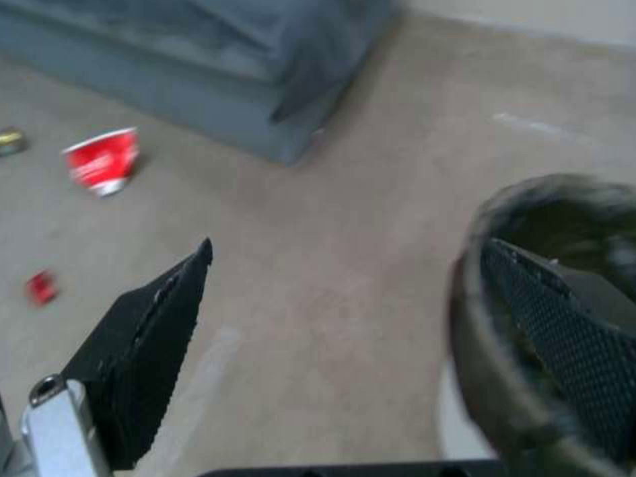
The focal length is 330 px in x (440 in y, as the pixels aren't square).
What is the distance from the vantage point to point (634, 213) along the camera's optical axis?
1.166 ft

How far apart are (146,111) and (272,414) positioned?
789 millimetres

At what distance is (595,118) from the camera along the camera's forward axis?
89.8 centimetres

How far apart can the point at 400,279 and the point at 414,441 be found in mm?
233

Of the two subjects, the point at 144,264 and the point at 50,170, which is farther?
the point at 50,170

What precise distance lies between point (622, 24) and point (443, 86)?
591 millimetres

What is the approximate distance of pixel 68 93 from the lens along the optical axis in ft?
3.426

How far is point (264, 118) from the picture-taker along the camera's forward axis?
29.39 inches

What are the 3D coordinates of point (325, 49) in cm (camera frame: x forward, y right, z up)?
(70.5, 1.5, 30.3)

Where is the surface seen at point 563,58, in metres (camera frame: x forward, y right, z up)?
(1.069, 0.801, 0.440)

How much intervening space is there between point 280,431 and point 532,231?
407 millimetres

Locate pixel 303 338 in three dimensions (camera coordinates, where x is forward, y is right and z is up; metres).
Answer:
(0.596, -0.026, -0.136)

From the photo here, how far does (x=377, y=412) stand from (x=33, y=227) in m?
0.800

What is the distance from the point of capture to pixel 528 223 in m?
0.382

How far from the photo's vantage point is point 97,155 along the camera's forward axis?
0.776 meters

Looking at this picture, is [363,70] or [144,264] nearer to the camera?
[144,264]

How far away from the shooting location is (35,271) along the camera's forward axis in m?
0.666

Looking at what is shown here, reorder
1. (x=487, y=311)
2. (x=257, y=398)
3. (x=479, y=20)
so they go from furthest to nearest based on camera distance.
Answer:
(x=479, y=20) > (x=257, y=398) > (x=487, y=311)

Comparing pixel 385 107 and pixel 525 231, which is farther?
pixel 385 107

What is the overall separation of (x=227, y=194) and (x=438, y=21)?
965 millimetres

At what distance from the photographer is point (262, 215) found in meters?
0.749

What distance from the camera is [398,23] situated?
4.071 ft

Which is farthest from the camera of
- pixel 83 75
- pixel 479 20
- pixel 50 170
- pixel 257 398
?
pixel 479 20
